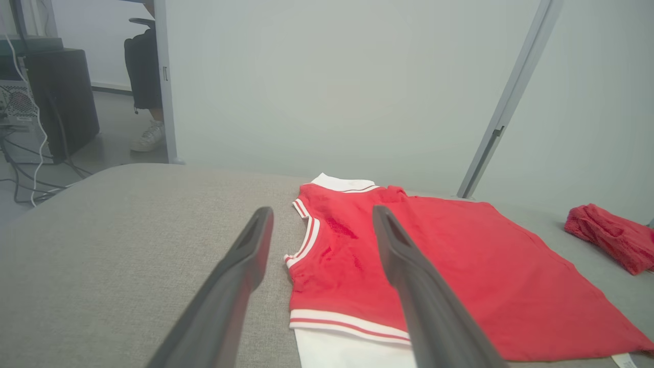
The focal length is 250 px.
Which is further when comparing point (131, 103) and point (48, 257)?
point (131, 103)

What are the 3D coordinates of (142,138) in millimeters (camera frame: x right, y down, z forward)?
(-1048, -324, 1406)

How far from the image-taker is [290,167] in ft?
2.689

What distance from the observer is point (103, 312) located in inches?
8.04

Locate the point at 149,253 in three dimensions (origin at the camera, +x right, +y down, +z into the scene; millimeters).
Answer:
(-189, 62, 264)

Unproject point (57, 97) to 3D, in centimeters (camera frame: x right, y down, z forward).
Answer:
(-122.3, -44.3, 107.5)

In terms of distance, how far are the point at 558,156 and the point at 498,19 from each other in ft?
1.732

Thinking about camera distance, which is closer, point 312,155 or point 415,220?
point 415,220

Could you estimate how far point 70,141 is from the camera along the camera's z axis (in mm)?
1193

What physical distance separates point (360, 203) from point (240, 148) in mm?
503

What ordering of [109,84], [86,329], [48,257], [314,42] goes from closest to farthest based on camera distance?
[86,329] < [48,257] < [314,42] < [109,84]

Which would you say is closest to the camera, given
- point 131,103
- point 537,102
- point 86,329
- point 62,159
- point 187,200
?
point 86,329

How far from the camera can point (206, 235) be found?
29.9cm

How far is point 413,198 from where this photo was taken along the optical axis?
0.494 m

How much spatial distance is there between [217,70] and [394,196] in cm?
57.8

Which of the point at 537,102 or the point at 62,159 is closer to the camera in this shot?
the point at 537,102

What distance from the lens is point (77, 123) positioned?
1.256 metres

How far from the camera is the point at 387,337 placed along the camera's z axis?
0.223m

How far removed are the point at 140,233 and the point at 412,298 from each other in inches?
12.89

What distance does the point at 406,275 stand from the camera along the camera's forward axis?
73 mm

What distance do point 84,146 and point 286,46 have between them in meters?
1.404

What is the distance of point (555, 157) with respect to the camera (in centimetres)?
85.2

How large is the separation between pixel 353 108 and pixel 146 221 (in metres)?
0.600
